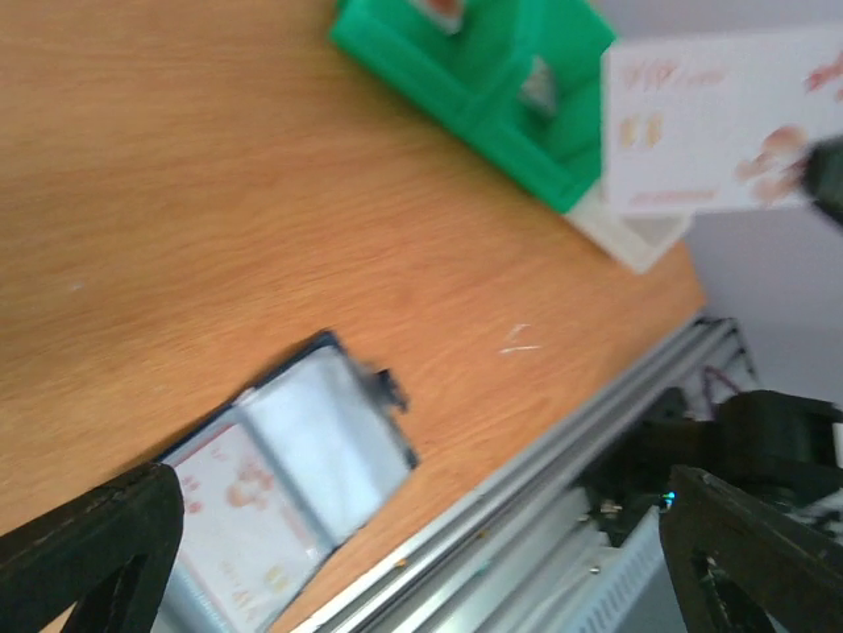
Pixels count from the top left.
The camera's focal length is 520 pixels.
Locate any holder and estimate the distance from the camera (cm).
[297, 462], 27.3 centimeters

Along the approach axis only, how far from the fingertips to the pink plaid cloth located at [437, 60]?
I can't find the pink plaid cloth in this picture.

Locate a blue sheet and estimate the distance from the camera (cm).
I can't answer that: there isn't a blue sheet in the photo.

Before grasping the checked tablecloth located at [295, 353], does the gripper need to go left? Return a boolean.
This photo doesn't show any checked tablecloth.

